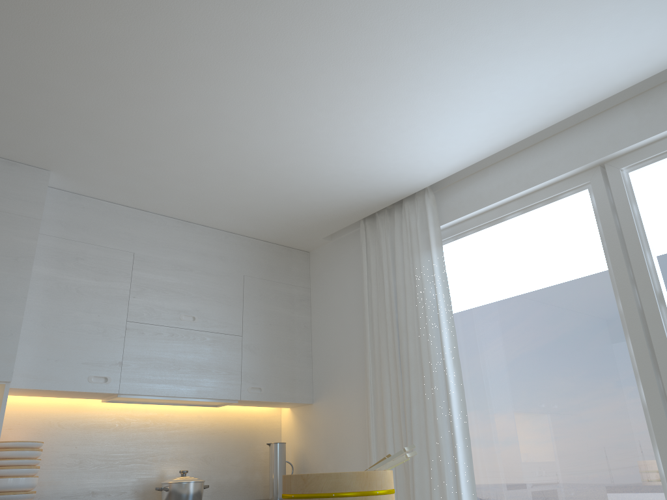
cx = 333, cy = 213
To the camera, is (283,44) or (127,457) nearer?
(283,44)

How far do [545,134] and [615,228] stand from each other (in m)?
0.65

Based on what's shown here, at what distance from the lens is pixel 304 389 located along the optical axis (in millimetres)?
4097

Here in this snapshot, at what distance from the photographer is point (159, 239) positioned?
376 cm

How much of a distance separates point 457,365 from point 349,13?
1.99 metres

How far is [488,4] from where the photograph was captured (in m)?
2.22

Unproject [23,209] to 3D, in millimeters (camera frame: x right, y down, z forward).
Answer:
(-1653, -20, 3071)

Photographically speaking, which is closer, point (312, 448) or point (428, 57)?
point (428, 57)

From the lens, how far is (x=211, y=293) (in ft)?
12.7

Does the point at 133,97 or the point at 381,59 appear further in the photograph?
the point at 133,97

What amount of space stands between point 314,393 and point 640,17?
10.1 ft

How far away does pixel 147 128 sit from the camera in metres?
2.90

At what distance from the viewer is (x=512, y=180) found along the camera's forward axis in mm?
3248

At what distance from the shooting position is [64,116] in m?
2.77

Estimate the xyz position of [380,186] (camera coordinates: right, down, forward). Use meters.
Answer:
(0.29, -0.17, 3.58)

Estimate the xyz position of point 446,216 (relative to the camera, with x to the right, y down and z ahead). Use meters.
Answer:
(0.70, 0.02, 3.56)

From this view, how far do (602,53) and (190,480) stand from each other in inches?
127

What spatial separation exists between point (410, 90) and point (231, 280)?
1.99m

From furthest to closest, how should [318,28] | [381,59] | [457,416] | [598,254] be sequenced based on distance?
[457,416] > [598,254] > [381,59] > [318,28]

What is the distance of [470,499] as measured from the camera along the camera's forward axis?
115 inches

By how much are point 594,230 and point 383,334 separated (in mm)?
1410

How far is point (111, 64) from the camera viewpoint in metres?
2.44

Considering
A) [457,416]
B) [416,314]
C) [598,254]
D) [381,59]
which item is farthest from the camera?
[416,314]
